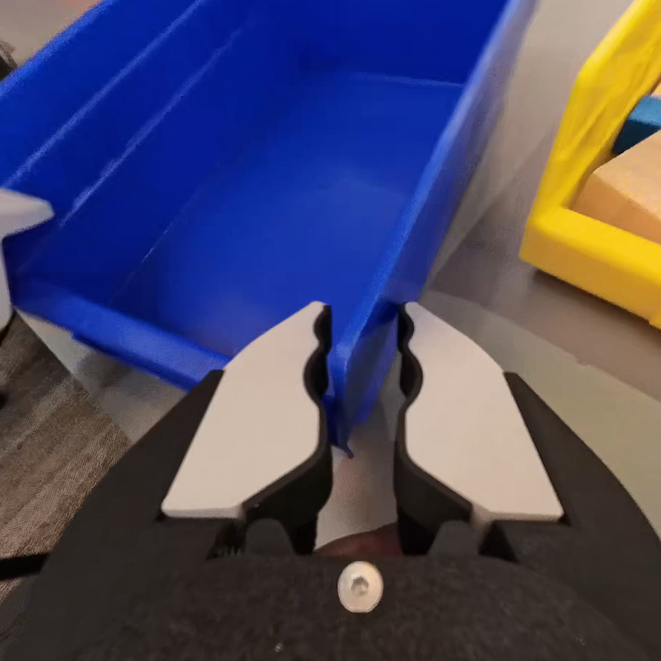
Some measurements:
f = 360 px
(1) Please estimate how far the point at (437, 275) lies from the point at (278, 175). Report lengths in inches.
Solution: It's about 5.6 inches.
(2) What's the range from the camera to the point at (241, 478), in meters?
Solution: Roughly 0.069 meters from the viewpoint.
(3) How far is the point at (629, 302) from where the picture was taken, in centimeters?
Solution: It's roughly 14.4 centimeters from the lens.
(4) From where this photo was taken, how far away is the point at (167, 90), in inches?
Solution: Its depth is about 9.6 inches.
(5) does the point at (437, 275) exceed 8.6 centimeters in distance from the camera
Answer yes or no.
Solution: yes
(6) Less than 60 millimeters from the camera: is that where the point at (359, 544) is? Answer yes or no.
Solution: no
